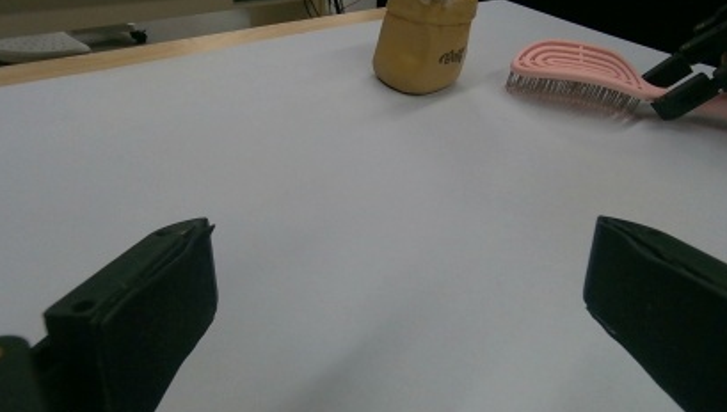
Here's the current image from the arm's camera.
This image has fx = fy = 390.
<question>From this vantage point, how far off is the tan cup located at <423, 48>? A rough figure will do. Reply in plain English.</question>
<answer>Approximately 0.31 meters.</answer>
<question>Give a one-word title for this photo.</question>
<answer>Tabletop</answer>
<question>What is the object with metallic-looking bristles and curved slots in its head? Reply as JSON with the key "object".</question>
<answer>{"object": "hairbrush"}</answer>
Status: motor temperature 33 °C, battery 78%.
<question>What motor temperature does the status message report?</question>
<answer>33 °C</answer>
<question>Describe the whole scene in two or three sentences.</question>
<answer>A white surface with a wooden edge fills most of the view, with dark gripper fingers reaching in from the left and right. Toward the back stand a tan container with dark lettering and a pink hairbrush, with another dark gripper at the brush's handle.</answer>
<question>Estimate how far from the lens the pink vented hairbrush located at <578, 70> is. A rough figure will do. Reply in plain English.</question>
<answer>0.35 meters or so.</answer>
